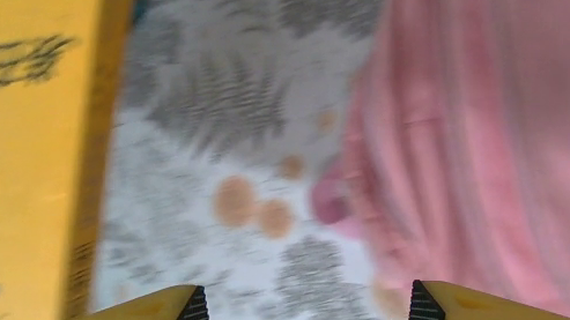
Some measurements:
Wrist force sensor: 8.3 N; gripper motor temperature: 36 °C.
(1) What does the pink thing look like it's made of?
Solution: It looks like soft, folded fabric.
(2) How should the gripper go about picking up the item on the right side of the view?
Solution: Pinch a raised fold gently and lift slowly so it doesn't snag or drag anything along.
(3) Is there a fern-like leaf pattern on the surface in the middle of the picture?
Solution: Yes, a grey fern-like leaf shows on the pale surface.
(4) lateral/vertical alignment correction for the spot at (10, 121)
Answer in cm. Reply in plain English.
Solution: I'd say 9.1 centimeters to the left and 1.6 centimeters up.
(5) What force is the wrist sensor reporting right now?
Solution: The wrist force sensor reads 8.3 N.
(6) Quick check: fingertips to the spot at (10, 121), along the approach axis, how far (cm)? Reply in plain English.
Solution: The spot at (10, 121): 5.8 centimeters.
